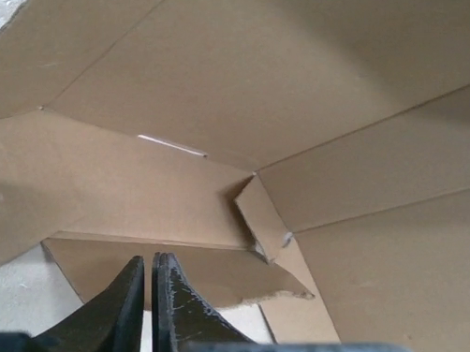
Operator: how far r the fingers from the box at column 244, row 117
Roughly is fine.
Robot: 5 in
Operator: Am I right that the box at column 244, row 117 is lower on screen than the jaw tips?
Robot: no
